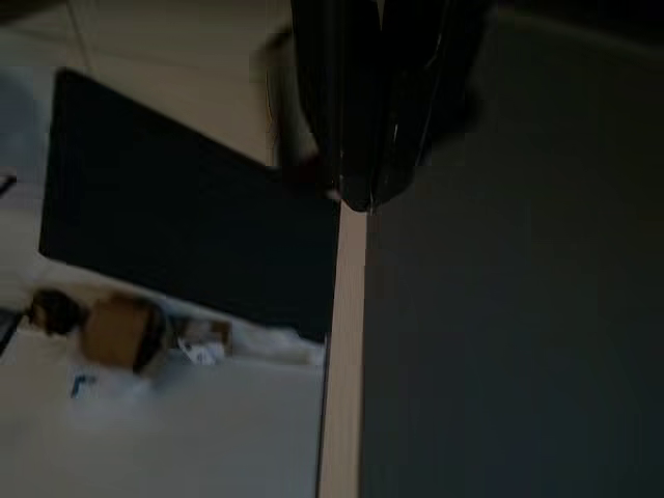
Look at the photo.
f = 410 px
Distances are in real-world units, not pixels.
- How long would a straight line from the point at (91, 97) to the point at (164, 127) be? Answer in a sentence.
- From the point at (91, 97) to the point at (164, 127) it is 162mm.
- what is distance of the point at (91, 97) to the camera
Answer in a sentence.
- In camera coordinates, the point at (91, 97) has a depth of 914mm.
- Q: distance between the point at (17, 99) and the point at (358, 182)? Answer in a sentence.
- The direct distance between the point at (17, 99) and the point at (358, 182) works out to 1156mm.
- Would you say the point at (82, 94) sits under 2000mm away from the camera?
- Yes.
- which is deeper the point at (111, 43) or the point at (358, 182)
Answer in a sentence.
- Ranking the point at (111, 43) and the point at (358, 182) by depth, the farther comes out as the point at (111, 43).
- When you look at this photo, can you tell me which of the two, the point at (164, 127) or the point at (170, 46), is positioned farther away from the camera that took it? Answer in a sentence.
- Of the point at (164, 127) and the point at (170, 46), the camera is farther from the point at (164, 127).
- In this picture, how far from the camera is the point at (17, 99)? Answer in a sentence.
- The estimated depth of the point at (17, 99) from the camera is 925mm.
- Based on this photo, what's the distance between the point at (82, 94) and the point at (111, 43)? Answer in a sentence.
- The Euclidean distance from the point at (82, 94) to the point at (111, 43) measures 149mm.
